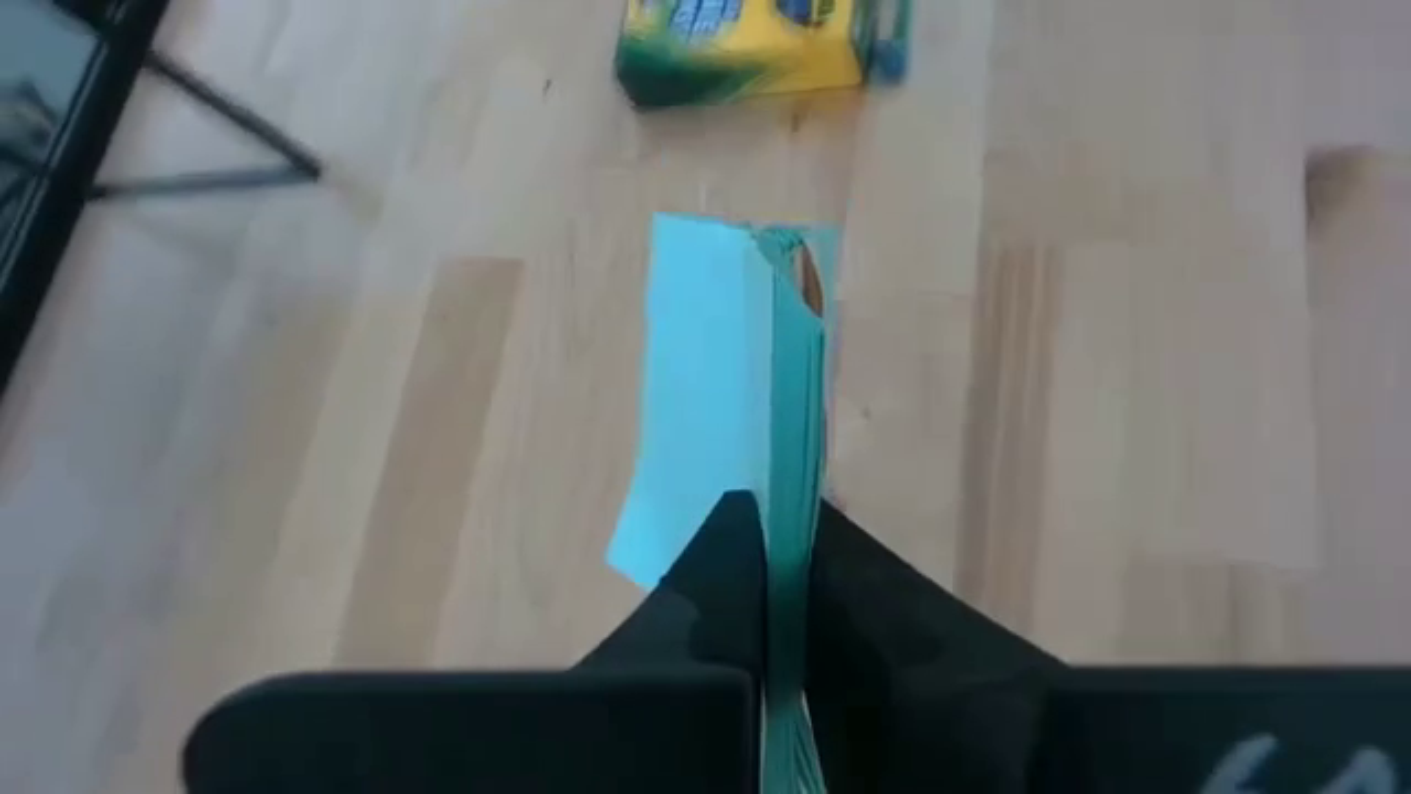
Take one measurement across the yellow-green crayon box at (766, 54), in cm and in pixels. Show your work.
Physical size ≈ 10.1 cm
Edge pixels: (618, 54), (871, 54)
Apparent size = 871 − 618 = 253 px
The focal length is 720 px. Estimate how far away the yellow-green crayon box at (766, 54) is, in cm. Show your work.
Depth = focal length × physical size / apparent size = 720 × 10.1 / 253 = 28.7 cm
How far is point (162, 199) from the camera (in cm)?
42.0
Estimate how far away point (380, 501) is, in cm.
30.1
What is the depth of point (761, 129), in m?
0.292
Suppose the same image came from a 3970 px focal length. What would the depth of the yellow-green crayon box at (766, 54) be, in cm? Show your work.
Depth = focal length × physical size / apparent size = 3970 × 10.1 / 253 = 158.5 cm
